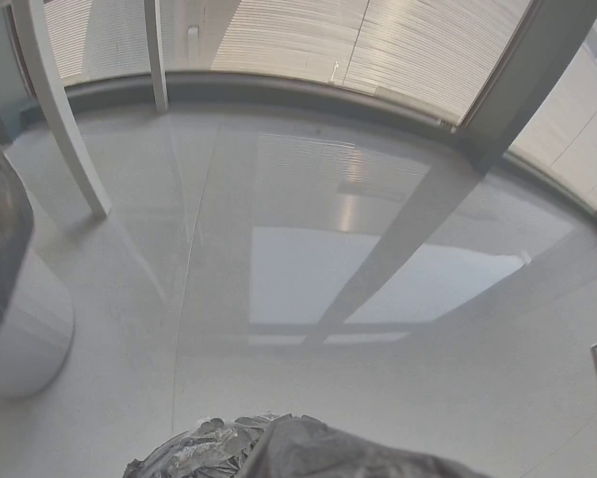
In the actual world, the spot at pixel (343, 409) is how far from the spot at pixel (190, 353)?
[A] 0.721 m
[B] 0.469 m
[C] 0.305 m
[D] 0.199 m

D

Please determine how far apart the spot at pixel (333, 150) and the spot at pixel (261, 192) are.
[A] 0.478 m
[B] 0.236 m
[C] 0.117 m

B

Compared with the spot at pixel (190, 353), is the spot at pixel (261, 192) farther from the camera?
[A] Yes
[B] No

A

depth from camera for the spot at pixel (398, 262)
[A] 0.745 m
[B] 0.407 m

B

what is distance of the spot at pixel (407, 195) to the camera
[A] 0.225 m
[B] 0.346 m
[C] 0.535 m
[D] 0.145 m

C

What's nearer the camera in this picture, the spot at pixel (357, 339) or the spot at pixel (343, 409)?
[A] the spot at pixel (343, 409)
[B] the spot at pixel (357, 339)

A

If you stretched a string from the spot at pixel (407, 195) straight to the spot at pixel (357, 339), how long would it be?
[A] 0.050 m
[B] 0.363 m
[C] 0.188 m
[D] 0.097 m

B

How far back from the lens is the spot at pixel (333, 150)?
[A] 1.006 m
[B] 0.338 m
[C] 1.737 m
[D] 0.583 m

D

